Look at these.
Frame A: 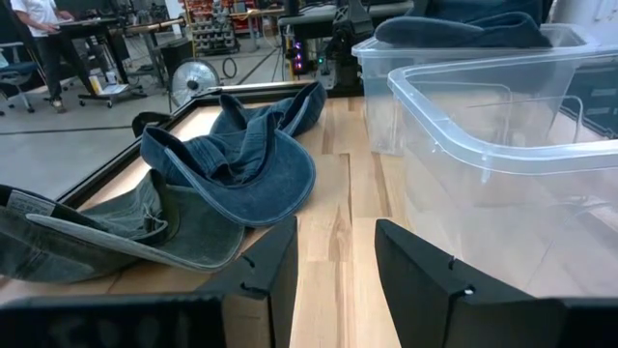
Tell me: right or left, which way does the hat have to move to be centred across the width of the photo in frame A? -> Right.
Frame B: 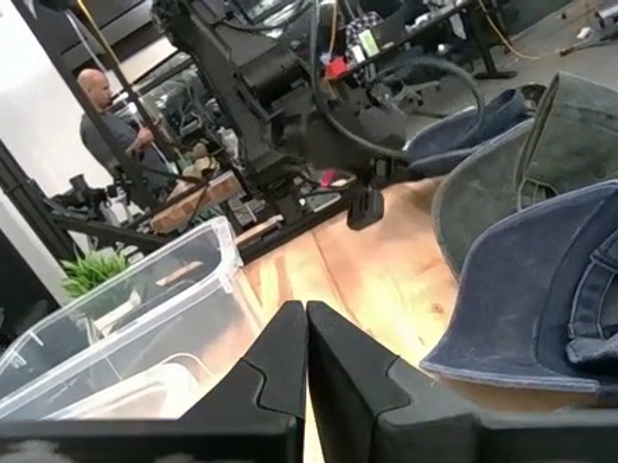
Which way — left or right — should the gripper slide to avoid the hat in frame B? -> Left.
